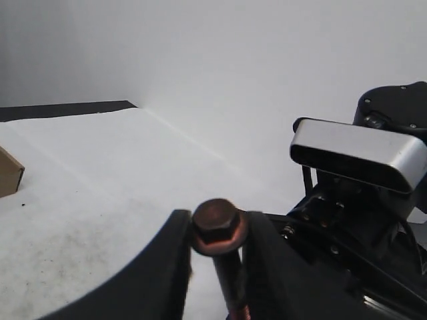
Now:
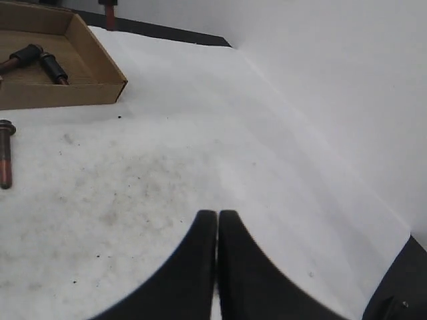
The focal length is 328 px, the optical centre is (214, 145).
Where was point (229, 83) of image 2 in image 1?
[138, 142]
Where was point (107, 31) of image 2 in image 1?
[0, 122]
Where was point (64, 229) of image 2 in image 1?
out of view
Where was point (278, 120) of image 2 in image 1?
[192, 163]
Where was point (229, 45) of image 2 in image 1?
[134, 106]
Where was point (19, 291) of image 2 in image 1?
out of view
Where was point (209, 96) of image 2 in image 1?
[119, 159]
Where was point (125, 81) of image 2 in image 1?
[22, 168]
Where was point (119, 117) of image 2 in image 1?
[23, 205]
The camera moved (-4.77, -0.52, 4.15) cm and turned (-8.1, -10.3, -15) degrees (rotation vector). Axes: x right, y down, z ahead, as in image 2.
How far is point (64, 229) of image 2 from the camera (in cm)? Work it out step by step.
In image 1: out of view, so can't triangulate
Depth by eye ≈ 29.4 cm
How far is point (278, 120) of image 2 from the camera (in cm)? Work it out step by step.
In image 1: (192, 163)
Lens distortion: small
Without the rotation = (192, 163) rotated by (8.1, 10.3, 15) degrees = (253, 118)
Parallax in x = 253 − 278 = -25 px
Pixels from centre = 253 − 214 = 39 px
Depth = (focal length × move right − pixels from centre × move ahead) / parallax = (328 × (-4.77) − 39 × 4.15) / (-25) = (-1564.56 − 161.85) / (-25) = -1726.41 / (-25) = 69.1 cm
